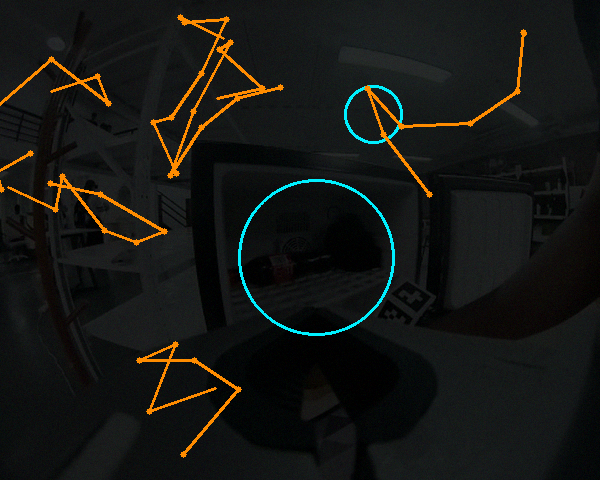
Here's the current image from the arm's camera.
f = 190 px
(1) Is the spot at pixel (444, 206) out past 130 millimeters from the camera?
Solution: yes
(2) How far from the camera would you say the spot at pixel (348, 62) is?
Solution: 1197 millimeters
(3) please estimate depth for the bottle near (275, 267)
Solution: 355 millimeters
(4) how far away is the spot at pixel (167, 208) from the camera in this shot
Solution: 3942 millimeters
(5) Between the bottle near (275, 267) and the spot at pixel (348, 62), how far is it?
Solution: 1897 millimeters
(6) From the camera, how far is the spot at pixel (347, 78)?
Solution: 1855 millimeters
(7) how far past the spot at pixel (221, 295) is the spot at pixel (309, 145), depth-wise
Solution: 4062 millimeters
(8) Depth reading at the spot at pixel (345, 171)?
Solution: 246 millimeters
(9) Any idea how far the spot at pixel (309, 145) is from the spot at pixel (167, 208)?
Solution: 3777 millimeters
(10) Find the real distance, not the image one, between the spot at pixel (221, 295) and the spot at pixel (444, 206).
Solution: 404 millimeters
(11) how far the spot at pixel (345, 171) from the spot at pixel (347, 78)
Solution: 2625 millimeters
